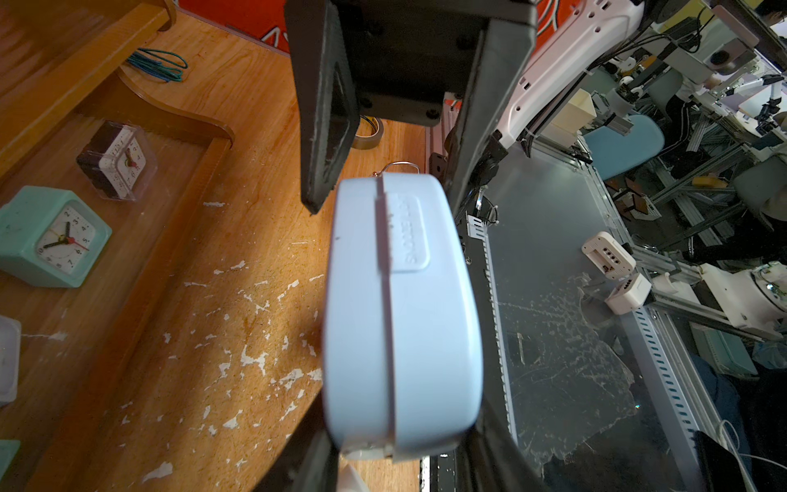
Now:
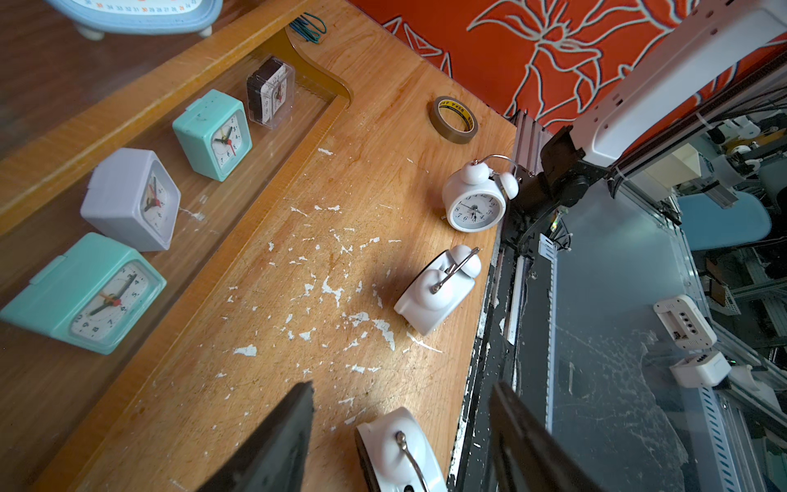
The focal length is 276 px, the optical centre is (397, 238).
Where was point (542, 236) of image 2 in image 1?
[470, 217]
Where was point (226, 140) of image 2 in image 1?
[66, 240]
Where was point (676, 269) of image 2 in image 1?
[594, 206]
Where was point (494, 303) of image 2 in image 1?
hidden
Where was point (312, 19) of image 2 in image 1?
[166, 56]
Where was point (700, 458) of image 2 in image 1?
[644, 373]
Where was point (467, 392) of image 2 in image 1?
hidden
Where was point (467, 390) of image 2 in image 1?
hidden
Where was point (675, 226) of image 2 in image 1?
[588, 166]
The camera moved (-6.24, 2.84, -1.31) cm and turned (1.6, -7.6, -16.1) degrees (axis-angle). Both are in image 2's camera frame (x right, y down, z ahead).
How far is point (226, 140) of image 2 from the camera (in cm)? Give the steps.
In image 1: (66, 240)
Lens distortion: small
Without the rotation = (66, 240) rotated by (-1.6, 7.6, 16.1) degrees = (153, 172)
Shift in x = 153 - 226 = -73 px
Pixels from centre = 153 - 397 = -244 px
Depth = (focal length * move right - pixels from centre * move ahead) / shift = (276 * (-6.24) - (-244) * (-1.31)) / (-73) = (-1722.24 - 319.64) / (-73) = -2041.88 / (-73) = 28.0 cm
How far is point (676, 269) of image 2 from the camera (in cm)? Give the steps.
In image 1: (594, 206)
Lens distortion: small
Without the rotation = (594, 206) rotated by (-1.6, 7.6, 16.1) degrees = (655, 278)
Shift in x = 655 - 676 = -21 px
Pixels from centre = 655 - 397 = 258 px
Depth = (focal length * move right - pixels from centre * move ahead) / shift = (276 * (-6.24) - 258 * (-1.31)) / (-21) = (-1722.24 - (-337.98)) / (-21) = -1384.26 / (-21) = 65.9 cm
